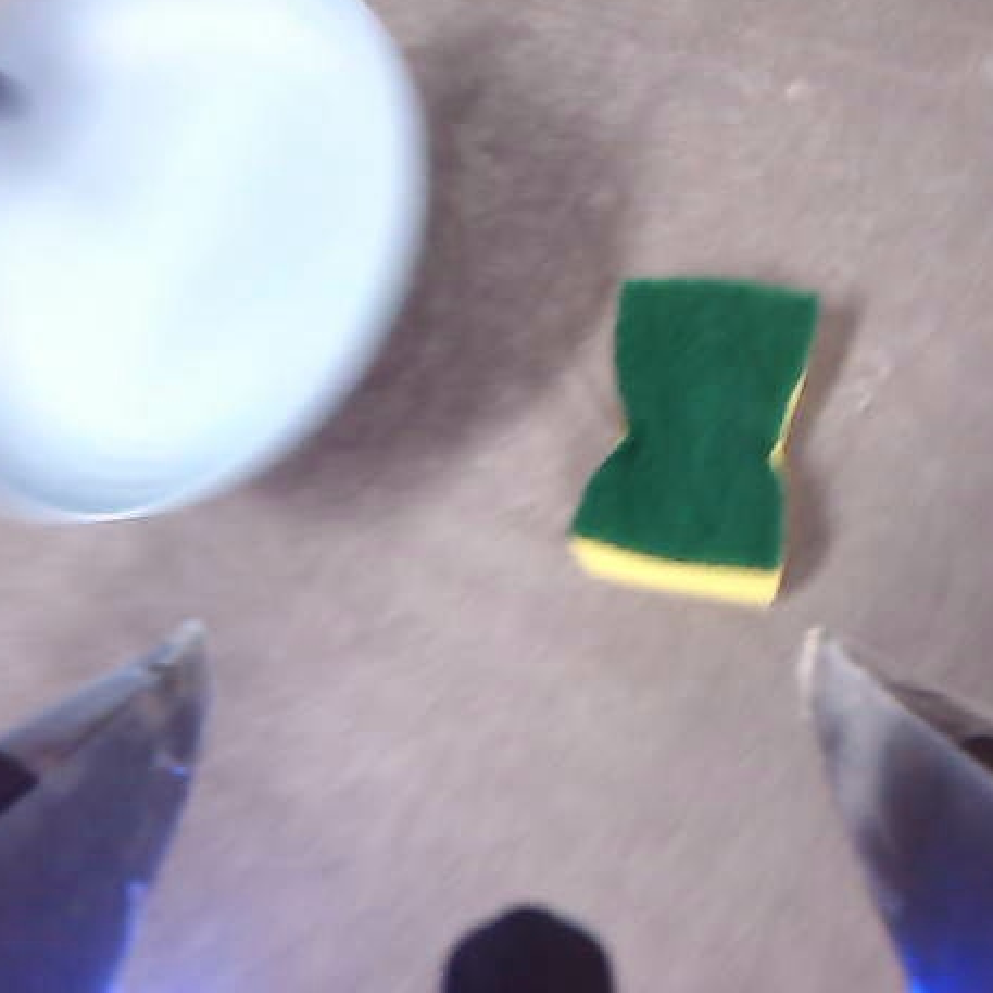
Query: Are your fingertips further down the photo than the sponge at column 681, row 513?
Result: yes
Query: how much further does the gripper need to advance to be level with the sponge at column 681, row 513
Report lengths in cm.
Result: 16.8
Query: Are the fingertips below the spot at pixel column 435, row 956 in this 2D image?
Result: no
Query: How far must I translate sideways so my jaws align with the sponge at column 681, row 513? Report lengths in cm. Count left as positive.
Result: -5.4
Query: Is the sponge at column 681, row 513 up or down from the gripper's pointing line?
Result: down
